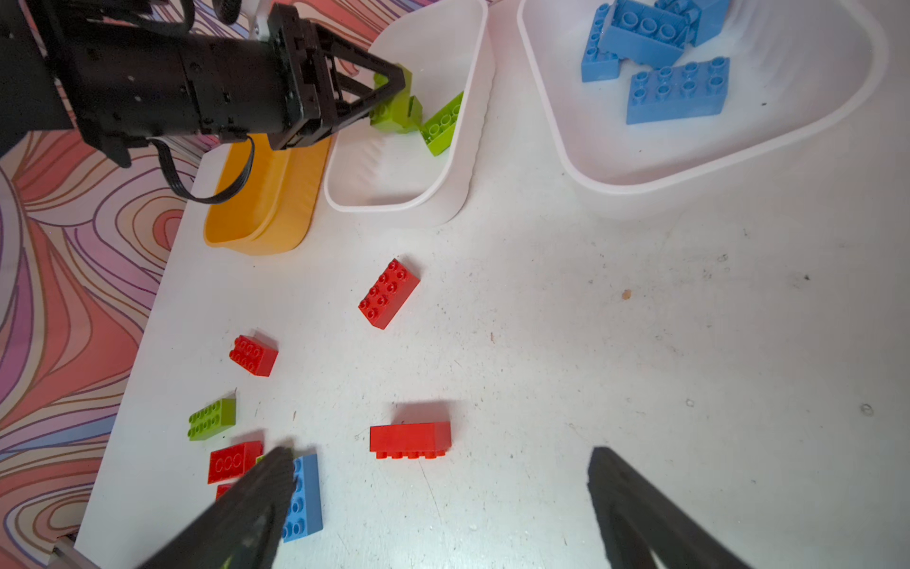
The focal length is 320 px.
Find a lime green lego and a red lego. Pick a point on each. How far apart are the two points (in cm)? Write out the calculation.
Lime green lego: at (216, 417), depth ≈ 39.6 cm
Red lego: at (424, 439), depth ≈ 25.2 cm
Difference in the image plane ≈ 26.7 cm
Depth difference = 39.6 - 25.2 = 14.4 cm
Straight-line distance = √(difference in the image plane² + depth difference²) = √(26.7² + 14.4²) = 30.3 cm
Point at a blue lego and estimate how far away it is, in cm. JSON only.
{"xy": [684, 91], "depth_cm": 24.1}
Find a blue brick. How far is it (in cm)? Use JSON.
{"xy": [598, 62], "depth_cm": 28.8}
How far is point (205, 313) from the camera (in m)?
0.521
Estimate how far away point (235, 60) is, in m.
0.211
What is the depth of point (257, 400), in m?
0.400
